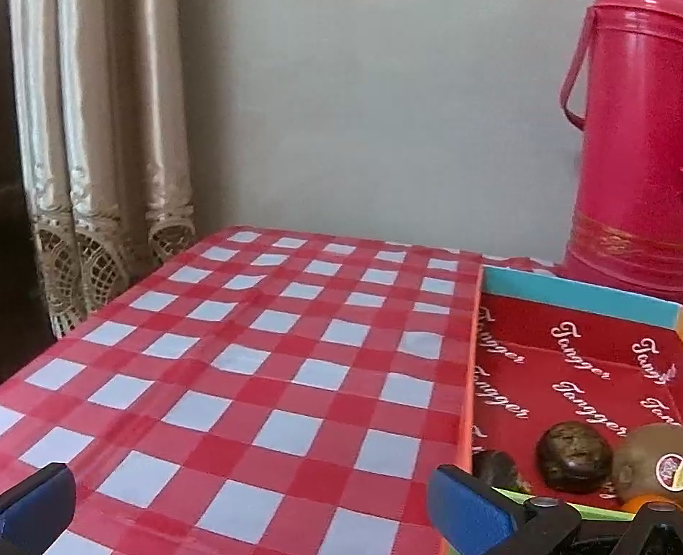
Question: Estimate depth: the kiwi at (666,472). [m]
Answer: 0.204 meters

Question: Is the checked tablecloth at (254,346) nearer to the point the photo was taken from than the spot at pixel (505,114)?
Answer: yep

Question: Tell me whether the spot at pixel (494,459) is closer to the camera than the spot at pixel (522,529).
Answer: nope

